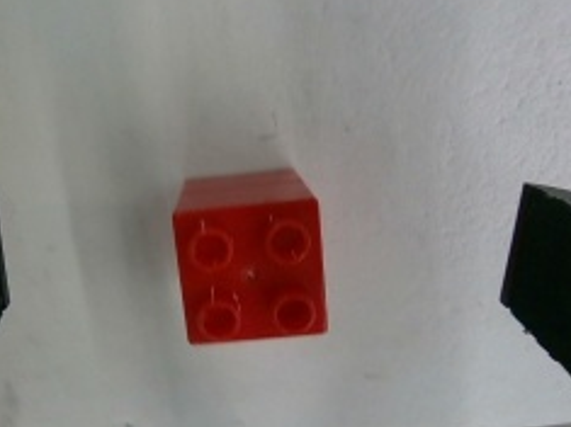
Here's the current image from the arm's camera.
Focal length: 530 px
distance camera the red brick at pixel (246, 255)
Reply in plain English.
The camera is 11.3 cm from the red brick at pixel (246, 255).
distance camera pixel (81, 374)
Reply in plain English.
The camera is 15.4 cm from pixel (81, 374).
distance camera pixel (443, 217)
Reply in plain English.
The camera is 15.9 cm from pixel (443, 217).
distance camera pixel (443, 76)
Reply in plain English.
The camera is 15.0 cm from pixel (443, 76).
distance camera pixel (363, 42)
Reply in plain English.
The camera is 14.4 cm from pixel (363, 42).
